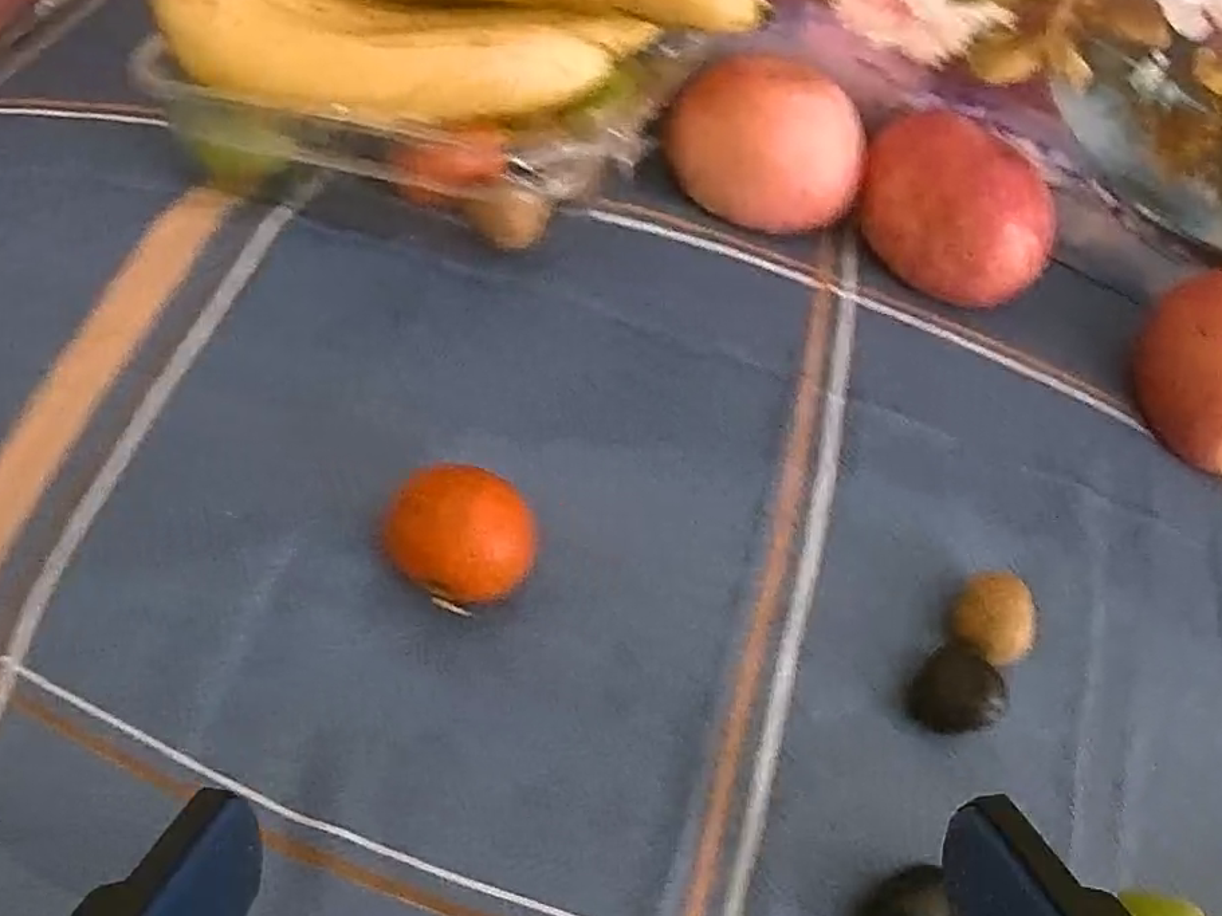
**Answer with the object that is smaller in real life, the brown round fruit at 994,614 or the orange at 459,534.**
brown round fruit

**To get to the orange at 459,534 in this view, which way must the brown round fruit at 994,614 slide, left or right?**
left

